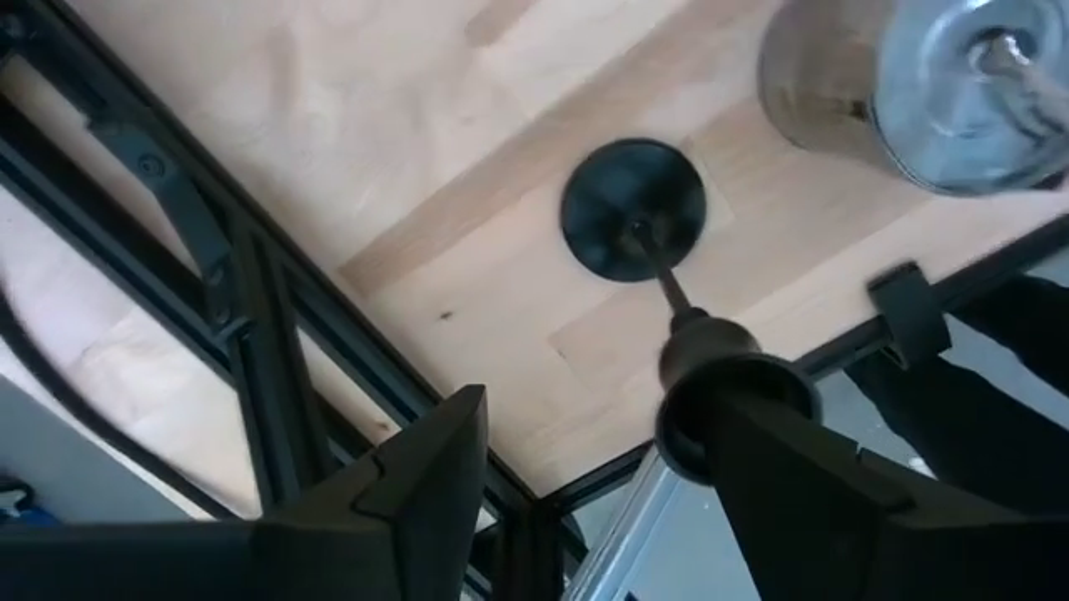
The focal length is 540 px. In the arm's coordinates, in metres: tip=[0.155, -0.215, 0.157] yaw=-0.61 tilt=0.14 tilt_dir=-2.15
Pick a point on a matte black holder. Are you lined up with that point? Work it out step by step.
Matte black holder: at (632, 204)
Spot straight below the gripper: (560, 184)
Offset right in the picture ≈ 0.034 m
Offset up in the picture ≈ -0.009 m
Picture right, in the arm's axes = (cos(yaw), sin(yaw)) = (cos(-0.61), sin(-0.61)) = (0.820, -0.573)
Picture up, in the arm's axes = (-sin(yaw), cos(yaw)) = (0.573, 0.820)
Move = offset right × picture right + offset up × picture up = 0.034 × (0.820, -0.573) + (-0.009) × (0.573, 0.820) = (0.023, -0.027) m
New position = tip + move = (0.155, -0.215) + (0.023, -0.027) = (0.178, -0.242) m
Distance to move = √(0.023² + (-0.027)²) = 0.035 m
Lined up (within 0.02 m)? 0.035 ≥ 0.02, so no
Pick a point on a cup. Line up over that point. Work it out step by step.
Cup: at (710, 371)
Spot straight below the gripper: (560, 184)
Offset right in the picture ≈ 0.022 m
Offset up in the picture ≈ 0.010 m (measured parallel to the ground, though from here the point appears below the landing spot)
Picture right, in the arm's axes = (cos(yaw), sin(yaw)) = (cos(-0.61), sin(-0.61)) = (0.820, -0.573)
Picture up, in the arm's axes = (-sin(yaw), cos(yaw)) = (0.573, 0.820)
Move = offset right × picture right + offset up × picture up = 0.022 × (0.820, -0.573) + 0.010 × (0.573, 0.820) = (0.024, -0.004) m
New position = tip + move = (0.155, -0.215) + (0.024, -0.004) = (0.179, -0.219) m
Distance to move = √(0.024² + (-0.004)²) = 0.024 m
Lined up already (within 0.02 m)? 0.024 ≥ 0.02, so no
